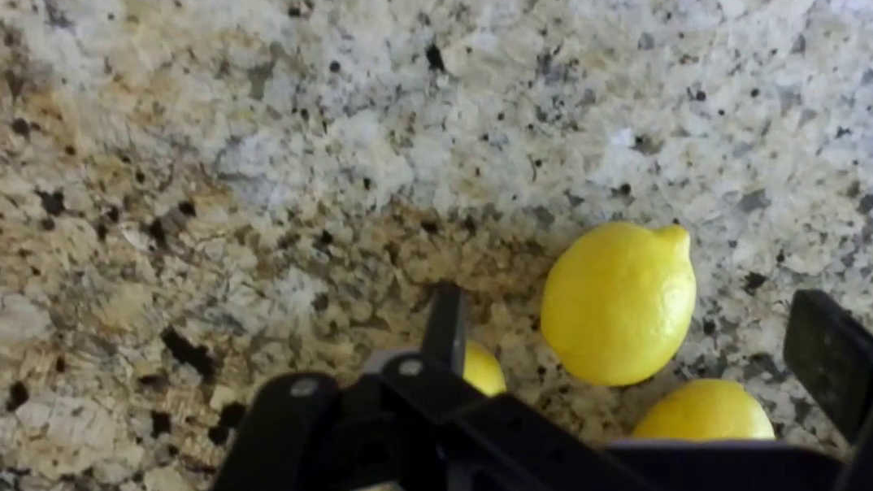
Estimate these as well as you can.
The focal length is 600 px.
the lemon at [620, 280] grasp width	5.7 centimeters
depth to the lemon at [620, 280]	22.1 centimeters
